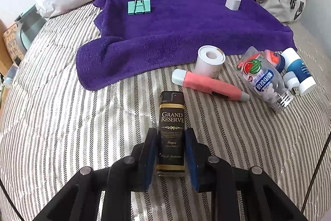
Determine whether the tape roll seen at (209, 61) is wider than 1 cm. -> yep
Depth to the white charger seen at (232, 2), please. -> approximately 0.251 m
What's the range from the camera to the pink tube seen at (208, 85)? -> approximately 0.145 m
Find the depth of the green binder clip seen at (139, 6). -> approximately 0.221 m
